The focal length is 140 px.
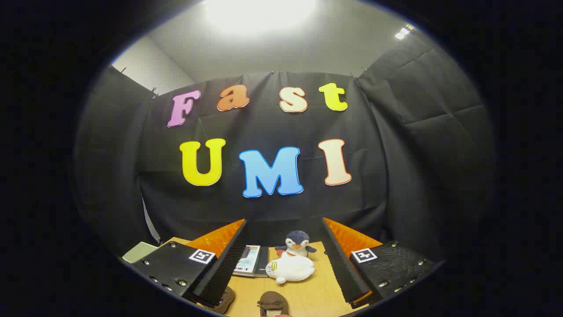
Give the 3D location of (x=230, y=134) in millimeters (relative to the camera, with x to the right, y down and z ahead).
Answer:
(-325, -200, 789)

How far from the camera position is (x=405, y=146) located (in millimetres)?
542

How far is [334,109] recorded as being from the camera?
0.808 meters

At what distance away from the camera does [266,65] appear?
1.687 m

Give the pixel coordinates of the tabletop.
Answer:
(308, 299)

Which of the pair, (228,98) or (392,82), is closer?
(392,82)

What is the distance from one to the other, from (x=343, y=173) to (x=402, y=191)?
0.361 metres

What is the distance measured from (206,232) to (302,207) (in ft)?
2.092

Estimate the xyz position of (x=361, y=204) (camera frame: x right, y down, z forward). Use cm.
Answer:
(42.9, 26.0, 70.6)

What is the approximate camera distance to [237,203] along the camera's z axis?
752 mm

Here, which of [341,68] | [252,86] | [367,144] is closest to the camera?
[367,144]

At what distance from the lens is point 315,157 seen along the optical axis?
2.573 ft

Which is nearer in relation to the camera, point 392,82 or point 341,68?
point 392,82

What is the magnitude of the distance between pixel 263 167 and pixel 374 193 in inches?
25.47

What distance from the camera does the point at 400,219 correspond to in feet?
1.682

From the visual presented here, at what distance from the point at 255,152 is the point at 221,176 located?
0.252m

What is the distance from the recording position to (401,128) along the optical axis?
54.9 cm

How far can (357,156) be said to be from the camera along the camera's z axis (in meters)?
0.748
